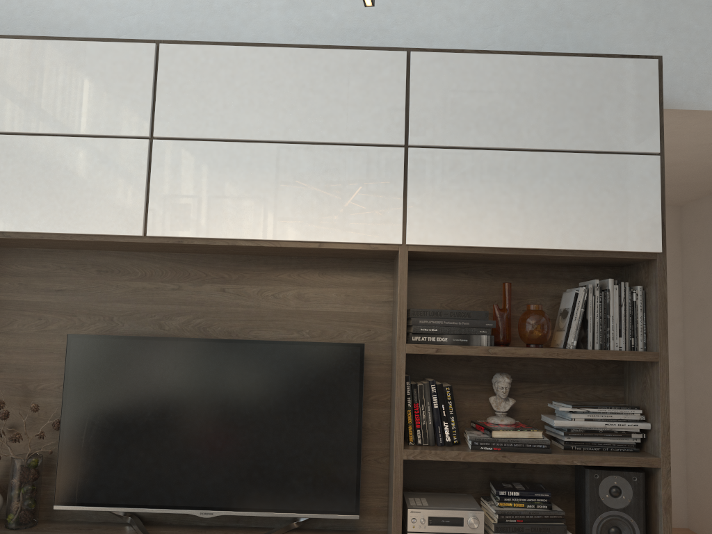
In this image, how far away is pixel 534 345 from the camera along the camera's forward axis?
2.45 meters

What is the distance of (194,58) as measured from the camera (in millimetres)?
2447

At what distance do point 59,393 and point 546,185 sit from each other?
2.20m

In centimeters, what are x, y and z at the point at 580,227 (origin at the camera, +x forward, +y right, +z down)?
(238, 86, -15)

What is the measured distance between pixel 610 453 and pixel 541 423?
326 millimetres

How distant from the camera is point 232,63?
2.45m

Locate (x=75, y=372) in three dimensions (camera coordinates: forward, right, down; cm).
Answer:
(251, -114, 43)

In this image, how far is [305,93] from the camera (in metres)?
2.43

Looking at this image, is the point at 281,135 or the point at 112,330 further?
the point at 112,330

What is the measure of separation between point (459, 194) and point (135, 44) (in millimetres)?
1416

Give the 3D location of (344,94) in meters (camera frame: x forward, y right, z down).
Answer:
(2.43, -0.05, -0.68)

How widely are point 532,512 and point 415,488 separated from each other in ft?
1.60

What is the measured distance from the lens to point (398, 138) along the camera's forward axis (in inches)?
95.0

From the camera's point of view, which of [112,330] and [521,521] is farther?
[112,330]

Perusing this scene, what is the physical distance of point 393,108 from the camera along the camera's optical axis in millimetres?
2428

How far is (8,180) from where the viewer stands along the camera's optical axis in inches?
94.2

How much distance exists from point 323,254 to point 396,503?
1018mm

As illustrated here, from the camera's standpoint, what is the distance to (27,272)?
8.83 ft

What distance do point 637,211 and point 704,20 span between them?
1134 millimetres

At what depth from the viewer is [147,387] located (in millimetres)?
2506

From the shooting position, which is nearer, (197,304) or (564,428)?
(564,428)
